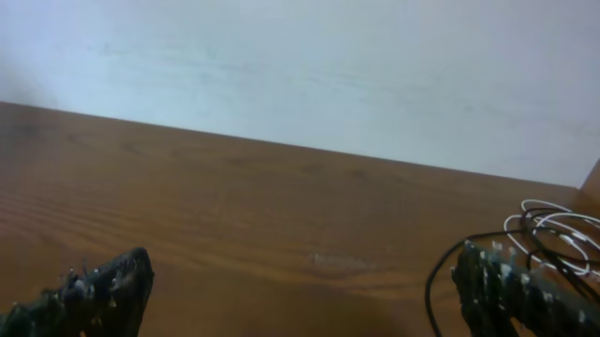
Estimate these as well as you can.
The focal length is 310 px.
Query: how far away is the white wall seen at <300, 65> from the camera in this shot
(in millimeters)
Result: The camera is 561 mm from the white wall seen at <300, 65>.
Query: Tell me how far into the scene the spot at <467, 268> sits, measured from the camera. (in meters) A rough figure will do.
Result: Somewhere near 0.09 m.
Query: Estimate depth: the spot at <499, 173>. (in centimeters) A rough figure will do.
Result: Maybe 63 cm.
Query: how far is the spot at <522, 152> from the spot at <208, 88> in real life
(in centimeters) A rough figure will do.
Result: Approximately 64 cm.
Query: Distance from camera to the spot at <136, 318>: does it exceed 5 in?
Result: no
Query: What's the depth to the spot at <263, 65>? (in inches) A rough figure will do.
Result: That's 22 in.
